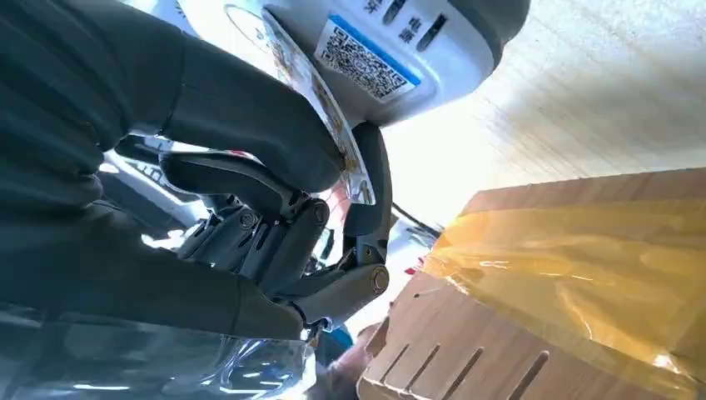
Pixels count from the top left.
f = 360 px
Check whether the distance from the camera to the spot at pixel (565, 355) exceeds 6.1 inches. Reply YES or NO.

NO.

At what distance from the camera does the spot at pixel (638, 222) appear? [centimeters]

Around 10.2 centimeters.

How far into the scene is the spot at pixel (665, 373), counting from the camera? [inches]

Around 3.0 inches.

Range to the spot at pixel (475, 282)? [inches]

Around 6.1 inches.

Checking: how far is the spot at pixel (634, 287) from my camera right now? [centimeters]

Around 9.1 centimeters.

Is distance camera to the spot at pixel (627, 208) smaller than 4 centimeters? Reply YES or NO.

NO.

